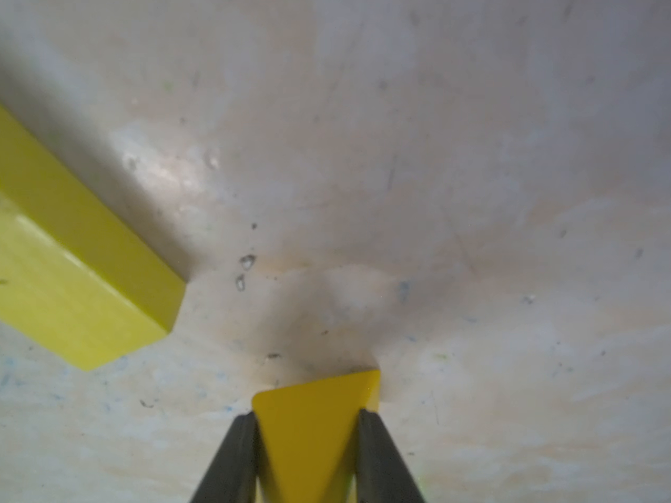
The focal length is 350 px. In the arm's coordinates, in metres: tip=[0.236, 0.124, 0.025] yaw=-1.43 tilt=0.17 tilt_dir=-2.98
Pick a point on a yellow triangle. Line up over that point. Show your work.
Yellow triangle: pixel (307, 416)
Where the gripper would land: (312, 384)
Offset right in the image ≈ -0.001 m
Offset up in the image ≈ 0.008 m, ignoring height (the point only appears below the landing spot because of the viewpoint)
Image right, in the arm's axes = (cos(yaw), sin(yaw)) = (cos(-1.43), sin(-1.43)) = (0.140, -0.990)
Image up, in the arm's axes = (-sin(yaw), cos(yaw)) = (0.990, 0.140)
Move = offset right × image right + offset up × image up = -0.001 × (0.140, -0.990) + 0.008 × (0.990, 0.140) = (0.008, 0.002) m
New position = tip + move = (0.236, 0.124) + (0.008, 0.002) = (0.244, 0.126) m
Length of the move = √(0.008² + 0.002²) = 0.008 m
Lined up already (within 0.02 m)? 0.008 < 0.02, so yes
